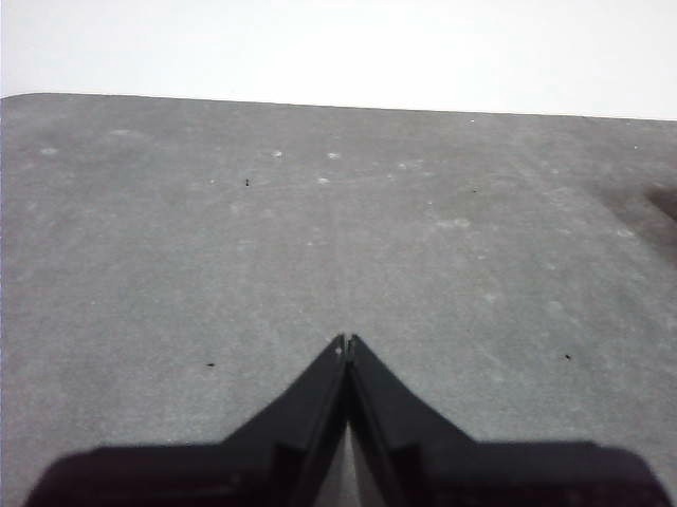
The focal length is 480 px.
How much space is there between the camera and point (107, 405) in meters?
0.245

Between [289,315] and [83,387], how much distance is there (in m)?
0.122

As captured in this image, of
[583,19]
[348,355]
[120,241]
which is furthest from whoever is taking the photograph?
[583,19]

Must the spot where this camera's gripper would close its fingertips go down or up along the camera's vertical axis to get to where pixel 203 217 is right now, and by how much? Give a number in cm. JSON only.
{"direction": "up", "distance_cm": 5.9}

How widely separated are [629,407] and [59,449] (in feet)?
0.969

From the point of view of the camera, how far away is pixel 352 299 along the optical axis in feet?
1.099

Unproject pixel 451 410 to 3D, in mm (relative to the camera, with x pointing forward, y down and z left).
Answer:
(260, 84, -56)

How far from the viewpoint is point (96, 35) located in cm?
63.6

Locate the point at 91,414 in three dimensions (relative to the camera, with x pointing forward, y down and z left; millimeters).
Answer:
(240, 80, 127)

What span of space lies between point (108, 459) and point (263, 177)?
0.454 metres

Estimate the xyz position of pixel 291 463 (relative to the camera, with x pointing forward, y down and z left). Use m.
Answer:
(0.065, 0.028, 0.007)

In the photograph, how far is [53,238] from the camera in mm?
369

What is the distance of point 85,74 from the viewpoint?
66.2cm

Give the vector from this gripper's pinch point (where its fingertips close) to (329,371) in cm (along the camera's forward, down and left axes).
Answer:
(-2.6, -0.1, 0.4)

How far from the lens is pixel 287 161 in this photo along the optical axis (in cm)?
53.3

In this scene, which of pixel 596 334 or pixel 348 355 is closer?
pixel 348 355

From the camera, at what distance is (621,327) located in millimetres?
330

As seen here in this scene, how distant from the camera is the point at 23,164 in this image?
47.4 centimetres

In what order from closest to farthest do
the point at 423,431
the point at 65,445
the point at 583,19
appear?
1. the point at 423,431
2. the point at 65,445
3. the point at 583,19

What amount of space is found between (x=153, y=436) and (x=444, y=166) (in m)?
0.429

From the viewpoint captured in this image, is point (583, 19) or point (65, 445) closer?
point (65, 445)

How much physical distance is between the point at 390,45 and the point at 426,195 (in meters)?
0.306

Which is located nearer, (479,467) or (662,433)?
(479,467)

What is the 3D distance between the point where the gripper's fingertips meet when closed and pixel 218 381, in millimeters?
155

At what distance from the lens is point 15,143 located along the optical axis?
51.8 cm

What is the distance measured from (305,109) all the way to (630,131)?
0.487 m

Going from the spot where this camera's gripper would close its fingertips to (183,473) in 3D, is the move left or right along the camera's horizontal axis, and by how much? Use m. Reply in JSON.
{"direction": "left", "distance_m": 0.018}
